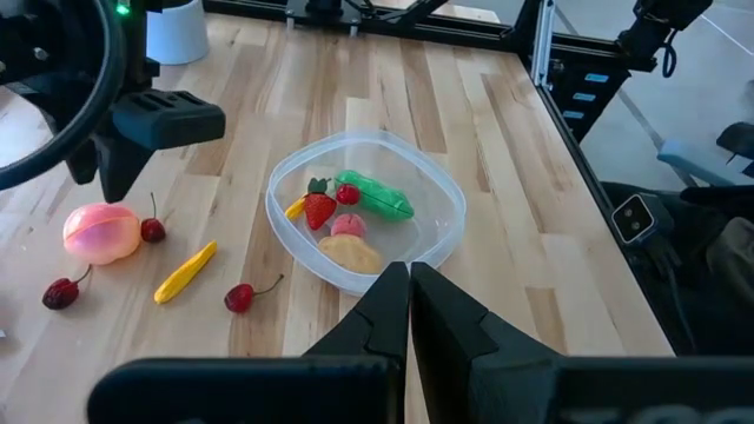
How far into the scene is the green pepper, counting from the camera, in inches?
Around 15.1 in

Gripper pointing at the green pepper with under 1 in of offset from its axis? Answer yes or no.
No

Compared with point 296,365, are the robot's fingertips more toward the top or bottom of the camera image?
Top

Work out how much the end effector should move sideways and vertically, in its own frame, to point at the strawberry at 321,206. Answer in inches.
Left 2.6 in, down 2.4 in

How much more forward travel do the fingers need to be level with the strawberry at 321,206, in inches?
Around 9.8 in

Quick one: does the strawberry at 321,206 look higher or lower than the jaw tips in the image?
Higher

